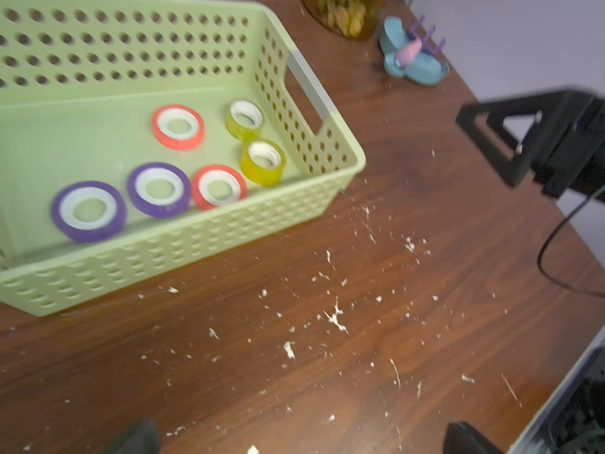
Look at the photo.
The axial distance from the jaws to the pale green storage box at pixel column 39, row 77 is 23.8 centimeters.
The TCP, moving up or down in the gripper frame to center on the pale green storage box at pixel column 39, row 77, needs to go 11.0 centimeters up.
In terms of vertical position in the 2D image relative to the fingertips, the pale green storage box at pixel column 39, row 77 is further up.
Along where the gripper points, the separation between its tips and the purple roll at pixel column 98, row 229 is 16.5 centimeters.
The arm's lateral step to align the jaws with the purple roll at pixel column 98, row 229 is 17.1 centimeters to the left.
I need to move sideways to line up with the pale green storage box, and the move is 23.6 centimeters to the left.
